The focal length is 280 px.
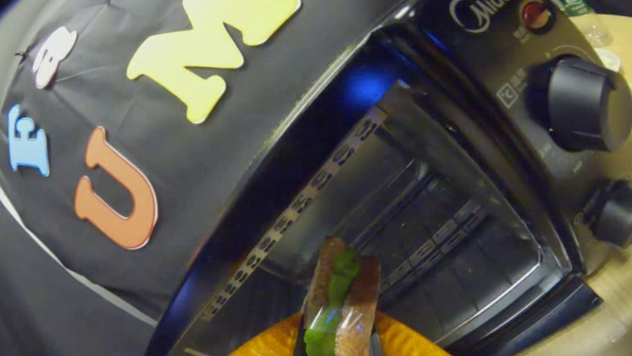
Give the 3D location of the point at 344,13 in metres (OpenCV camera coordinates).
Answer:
(0.046, -0.353, 0.415)

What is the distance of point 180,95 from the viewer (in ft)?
1.605

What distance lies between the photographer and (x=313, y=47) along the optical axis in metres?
0.446

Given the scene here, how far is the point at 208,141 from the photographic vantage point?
1.677 ft

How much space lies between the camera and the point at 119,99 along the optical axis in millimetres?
489

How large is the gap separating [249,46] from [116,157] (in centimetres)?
42.2

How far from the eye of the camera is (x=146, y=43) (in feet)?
1.483

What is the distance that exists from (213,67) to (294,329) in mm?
533

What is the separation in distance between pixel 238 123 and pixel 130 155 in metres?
0.292

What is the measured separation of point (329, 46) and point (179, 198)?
1.538ft

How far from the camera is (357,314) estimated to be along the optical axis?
0.331 feet

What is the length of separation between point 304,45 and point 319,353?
50.7 cm

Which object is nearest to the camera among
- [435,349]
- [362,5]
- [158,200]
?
[435,349]

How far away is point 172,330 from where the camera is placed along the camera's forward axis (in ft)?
0.381

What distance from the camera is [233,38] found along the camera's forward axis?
45.2 cm

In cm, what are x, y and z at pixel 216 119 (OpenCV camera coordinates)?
(-19.5, -13.3, 49.9)

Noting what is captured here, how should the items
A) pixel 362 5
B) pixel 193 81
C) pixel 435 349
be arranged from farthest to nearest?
1. pixel 193 81
2. pixel 362 5
3. pixel 435 349

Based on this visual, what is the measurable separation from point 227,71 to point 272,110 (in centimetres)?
13.4

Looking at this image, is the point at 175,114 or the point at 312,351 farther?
the point at 175,114

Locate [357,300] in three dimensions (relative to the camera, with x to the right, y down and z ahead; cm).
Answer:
(1.8, 6.0, 10.6)

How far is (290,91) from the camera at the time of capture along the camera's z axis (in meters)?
0.475

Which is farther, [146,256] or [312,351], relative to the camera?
[146,256]

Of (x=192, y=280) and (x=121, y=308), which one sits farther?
(x=121, y=308)
